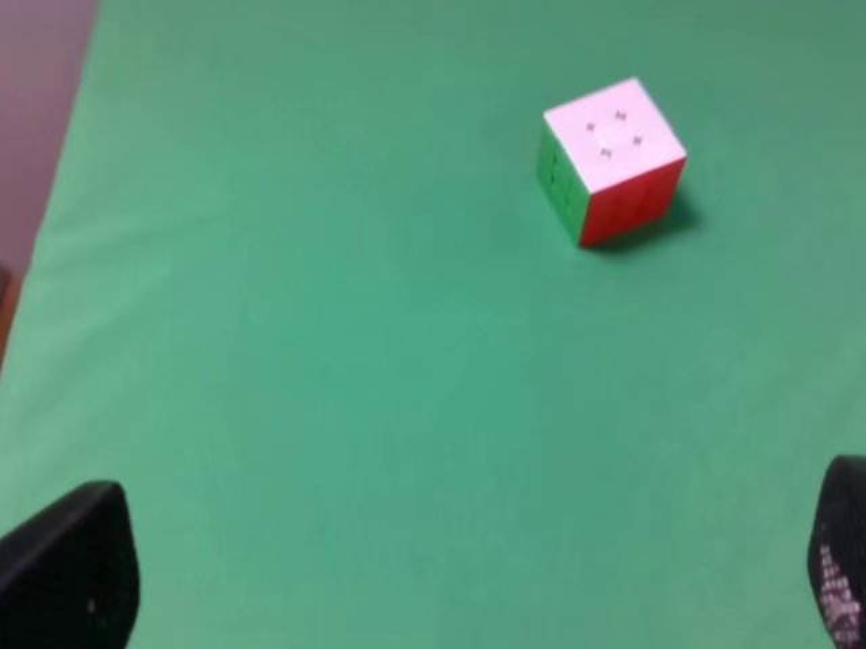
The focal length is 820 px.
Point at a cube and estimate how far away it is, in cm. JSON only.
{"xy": [612, 161], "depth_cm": 41.2}
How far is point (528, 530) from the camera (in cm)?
39.3
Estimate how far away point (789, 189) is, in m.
0.465
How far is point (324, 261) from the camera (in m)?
0.455
